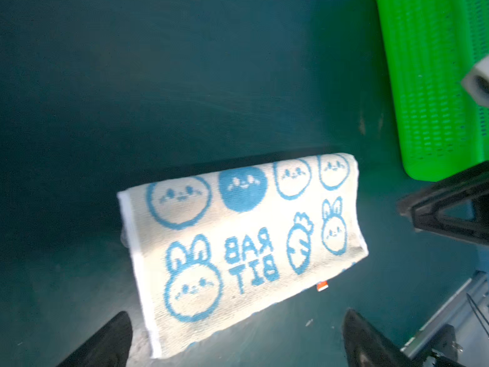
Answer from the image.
fingertip plane to the cloth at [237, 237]: 8.4 cm
the green basket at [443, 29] lateral offset from the gripper axis: 25.0 cm right
wrist image vertical delta from the tool axis to the green basket: 13.1 cm up
gripper advance to level with the green basket: 23.8 cm
